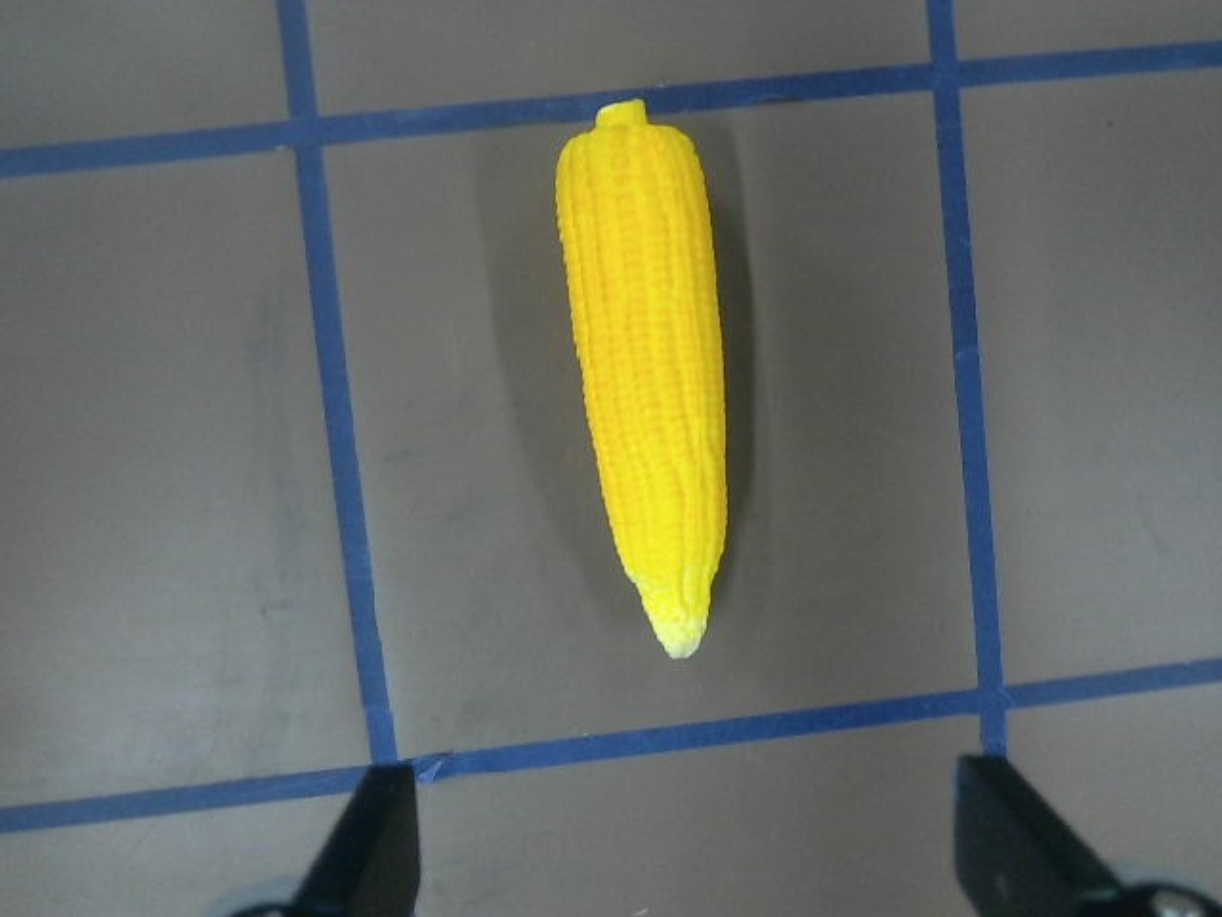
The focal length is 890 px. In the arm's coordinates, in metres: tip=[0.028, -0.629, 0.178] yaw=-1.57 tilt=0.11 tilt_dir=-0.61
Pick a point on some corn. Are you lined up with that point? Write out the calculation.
Corn: at (648, 365)
Going straight down, the gripper lands at: (621, 605)
Error right in the image ≈ 0.008 m
Error up in the image ≈ 0.088 m
Image right, in the arm's axes = (cos(yaw), sin(yaw)) = (cos(-1.57), sin(-1.57)) = (0.001, -1.000)
Image up, in the arm's axes = (-sin(yaw), cos(yaw)) = (1.000, 0.001)
Move = error right * image right + error up * image up = 0.008 * (0.001, -1.000) + 0.088 * (1.000, 0.001) = (0.088, -0.008) m
Target = tip + move = (0.028, -0.629) + (0.088, -0.008) = (0.116, -0.637) m
Distance to move = sqrt(0.088^2 + (-0.008)^2) = 0.088 m
Lined up (within 0.02 m)? 0.088 >= 0.02, so no
